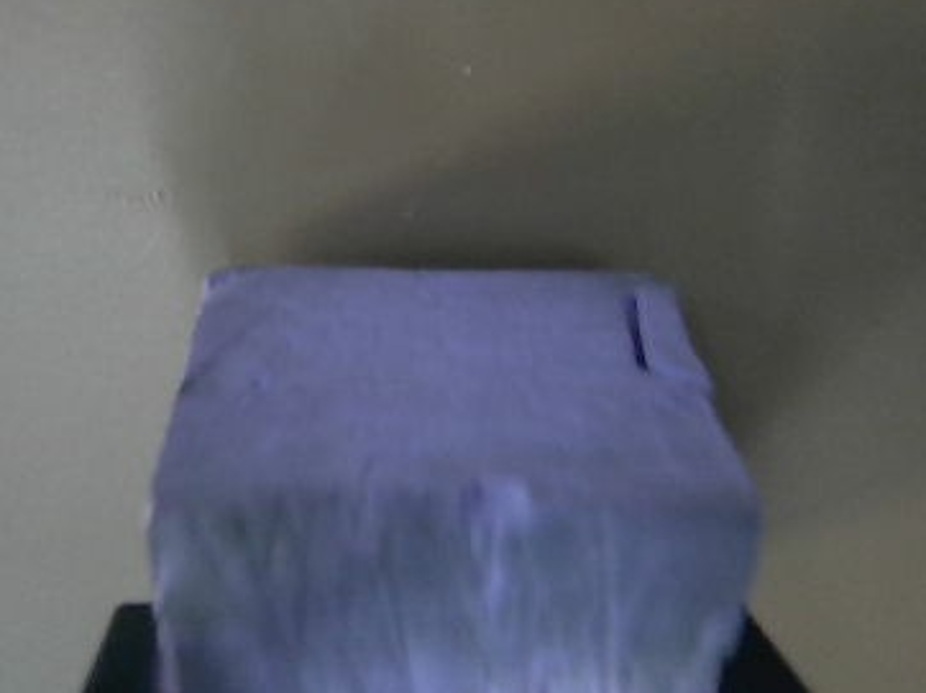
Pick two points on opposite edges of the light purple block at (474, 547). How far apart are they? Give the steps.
True size ≈ 6.2 cm
Edge pixels: (152, 547), (755, 547)
Size in the image = 755 - 152 = 603 px
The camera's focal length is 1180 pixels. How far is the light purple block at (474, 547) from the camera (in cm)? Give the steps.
Depth = focal length · true size / size in the image = 1180 · 6.2 / 603 = 12.1 cm
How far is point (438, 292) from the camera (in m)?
0.156
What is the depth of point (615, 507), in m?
0.120
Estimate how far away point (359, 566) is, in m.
0.122
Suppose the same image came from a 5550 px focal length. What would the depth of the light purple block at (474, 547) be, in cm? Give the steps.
Depth = focal length · true size / size in the image = 5550 · 6.2 / 603 = 57.1 cm
